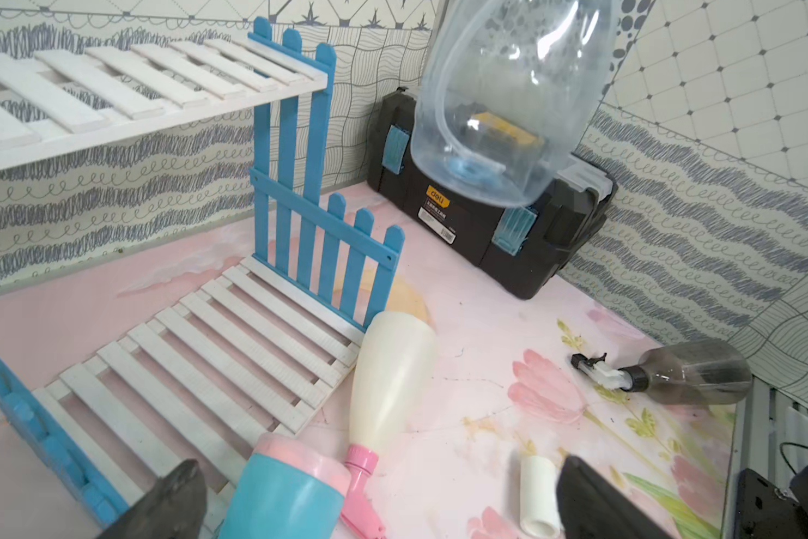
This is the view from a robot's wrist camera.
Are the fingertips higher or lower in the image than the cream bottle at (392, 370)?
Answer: The fingertips are lower in the image.
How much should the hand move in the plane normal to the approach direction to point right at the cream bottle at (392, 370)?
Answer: To center the cream bottle at (392, 370) on the tool axis, the gripper moves 0.011 meters to the right and 0.165 meters down.
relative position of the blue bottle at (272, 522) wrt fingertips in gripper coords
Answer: 0.074 meters to the left, 0.170 meters down and 0.089 meters forward in the gripper frame.
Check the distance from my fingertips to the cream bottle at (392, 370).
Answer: 0.282 meters, roughly.
